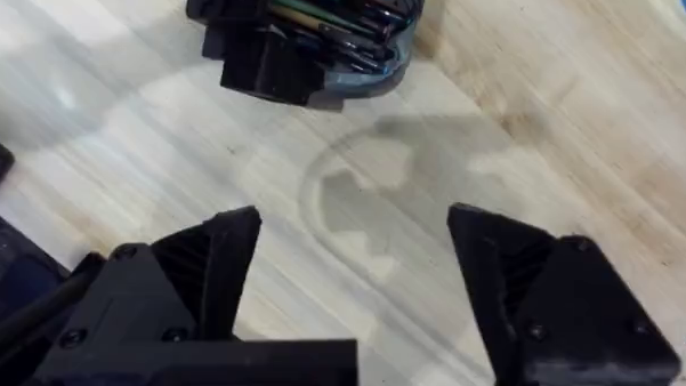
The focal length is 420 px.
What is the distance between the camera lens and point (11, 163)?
0.476 metres

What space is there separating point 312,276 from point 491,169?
0.232m

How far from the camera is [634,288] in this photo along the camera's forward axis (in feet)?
1.516

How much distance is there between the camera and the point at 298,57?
32.3 cm

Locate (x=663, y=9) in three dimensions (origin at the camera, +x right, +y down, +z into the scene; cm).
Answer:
(31.8, -18.2, 40.5)

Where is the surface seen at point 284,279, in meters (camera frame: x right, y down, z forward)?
(-0.067, 0.099, 0.484)

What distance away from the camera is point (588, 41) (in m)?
0.415

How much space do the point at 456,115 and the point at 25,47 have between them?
1.529 ft

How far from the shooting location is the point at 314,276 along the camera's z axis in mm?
481

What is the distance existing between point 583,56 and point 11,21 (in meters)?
0.599

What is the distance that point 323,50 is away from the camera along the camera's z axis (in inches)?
15.65

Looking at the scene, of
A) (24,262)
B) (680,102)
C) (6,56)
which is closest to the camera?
(680,102)

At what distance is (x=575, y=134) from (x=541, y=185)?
0.063 meters

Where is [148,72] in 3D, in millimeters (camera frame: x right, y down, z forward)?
(-208, -129, 448)

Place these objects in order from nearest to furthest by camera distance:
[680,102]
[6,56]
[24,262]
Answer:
[680,102], [6,56], [24,262]

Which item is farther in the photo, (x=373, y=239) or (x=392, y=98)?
(x=373, y=239)

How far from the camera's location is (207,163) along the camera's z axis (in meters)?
0.464

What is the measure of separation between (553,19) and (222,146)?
0.368 metres

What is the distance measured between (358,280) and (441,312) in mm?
102

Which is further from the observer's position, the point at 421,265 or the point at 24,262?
the point at 24,262

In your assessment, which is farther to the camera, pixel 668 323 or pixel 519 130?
pixel 668 323

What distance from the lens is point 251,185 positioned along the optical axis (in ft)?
1.527

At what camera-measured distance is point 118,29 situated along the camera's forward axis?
442mm
